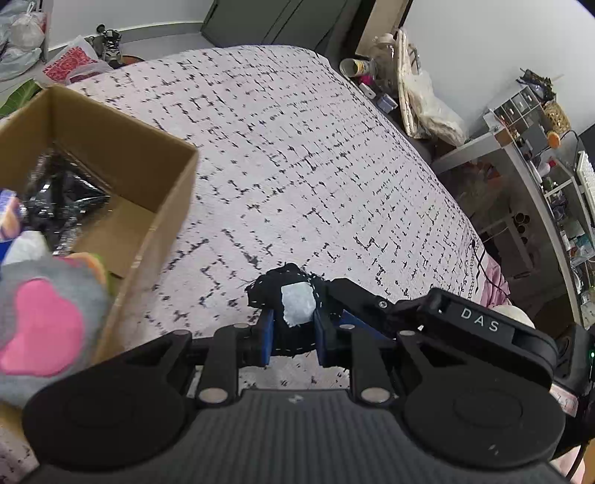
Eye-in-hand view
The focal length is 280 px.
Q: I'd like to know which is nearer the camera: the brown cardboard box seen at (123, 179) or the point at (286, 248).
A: The brown cardboard box seen at (123, 179)
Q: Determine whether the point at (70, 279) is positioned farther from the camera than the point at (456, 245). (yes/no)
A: No
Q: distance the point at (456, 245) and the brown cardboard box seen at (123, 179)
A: 0.539 meters
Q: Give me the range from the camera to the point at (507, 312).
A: 0.413 meters
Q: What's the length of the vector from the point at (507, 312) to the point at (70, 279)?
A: 0.623 meters
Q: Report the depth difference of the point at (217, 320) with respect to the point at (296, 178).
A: -0.111 meters
